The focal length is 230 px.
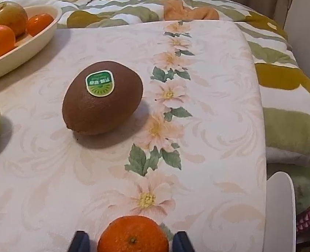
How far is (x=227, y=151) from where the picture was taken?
15.6cm

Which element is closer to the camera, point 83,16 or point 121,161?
point 121,161

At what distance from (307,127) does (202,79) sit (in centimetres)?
27.8

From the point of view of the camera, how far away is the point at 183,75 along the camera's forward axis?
21.8 cm

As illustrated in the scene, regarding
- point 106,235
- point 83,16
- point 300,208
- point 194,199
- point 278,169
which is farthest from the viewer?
point 83,16

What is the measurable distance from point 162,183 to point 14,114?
14.6 cm

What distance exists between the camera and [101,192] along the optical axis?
135 millimetres

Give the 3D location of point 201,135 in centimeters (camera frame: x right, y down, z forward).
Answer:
(3.5, 0.6, 16.8)

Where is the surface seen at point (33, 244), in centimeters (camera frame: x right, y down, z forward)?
(-7.4, 6.9, 10.8)

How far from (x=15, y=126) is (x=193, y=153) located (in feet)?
0.488

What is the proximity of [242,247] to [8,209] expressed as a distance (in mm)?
153

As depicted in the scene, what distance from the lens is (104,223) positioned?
122mm

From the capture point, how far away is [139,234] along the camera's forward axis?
93 millimetres

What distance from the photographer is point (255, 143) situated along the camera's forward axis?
0.156 meters

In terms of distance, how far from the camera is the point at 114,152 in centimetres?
15.5

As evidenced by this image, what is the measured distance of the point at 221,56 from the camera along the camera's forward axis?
0.243 m

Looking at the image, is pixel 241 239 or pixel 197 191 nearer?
pixel 241 239
